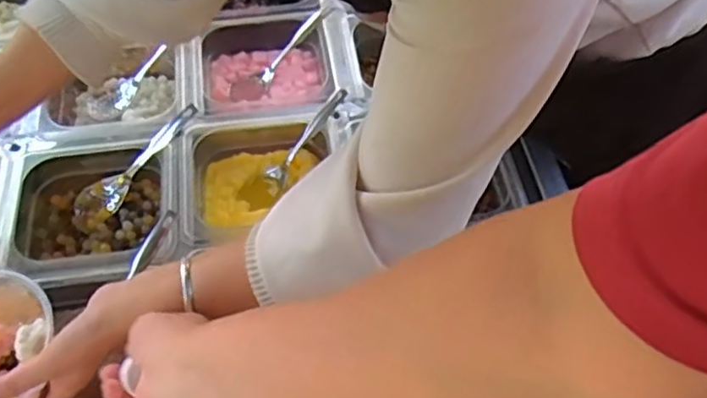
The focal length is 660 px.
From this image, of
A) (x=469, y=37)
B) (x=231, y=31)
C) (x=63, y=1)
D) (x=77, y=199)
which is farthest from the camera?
(x=231, y=31)

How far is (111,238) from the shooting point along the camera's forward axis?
2.264 feet

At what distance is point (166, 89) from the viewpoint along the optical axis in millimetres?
830

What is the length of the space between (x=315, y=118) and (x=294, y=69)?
0.13 meters

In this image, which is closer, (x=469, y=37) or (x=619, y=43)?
(x=469, y=37)

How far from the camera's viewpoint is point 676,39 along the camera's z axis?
1.774 feet

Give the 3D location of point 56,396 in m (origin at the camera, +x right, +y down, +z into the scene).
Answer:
(-0.241, 0.161, 0.526)

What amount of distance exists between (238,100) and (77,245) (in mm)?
256

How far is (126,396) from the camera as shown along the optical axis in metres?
0.47

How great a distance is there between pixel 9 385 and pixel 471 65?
0.40m

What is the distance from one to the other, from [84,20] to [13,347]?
0.952 ft

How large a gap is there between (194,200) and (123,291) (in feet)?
0.61

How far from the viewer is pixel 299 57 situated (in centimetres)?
85.6

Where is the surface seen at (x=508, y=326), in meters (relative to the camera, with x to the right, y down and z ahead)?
(0.067, 0.056, 0.294)

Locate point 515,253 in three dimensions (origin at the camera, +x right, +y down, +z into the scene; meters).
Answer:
(0.073, 0.024, 0.305)

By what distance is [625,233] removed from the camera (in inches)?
9.82

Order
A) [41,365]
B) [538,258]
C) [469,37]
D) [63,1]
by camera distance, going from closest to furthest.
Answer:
[538,258], [469,37], [41,365], [63,1]

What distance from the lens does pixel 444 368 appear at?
31.2 centimetres

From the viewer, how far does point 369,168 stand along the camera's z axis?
1.435ft

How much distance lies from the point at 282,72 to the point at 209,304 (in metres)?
0.44

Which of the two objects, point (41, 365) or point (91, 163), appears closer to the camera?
point (41, 365)

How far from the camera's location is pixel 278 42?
87.4 cm

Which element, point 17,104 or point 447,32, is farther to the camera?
point 17,104
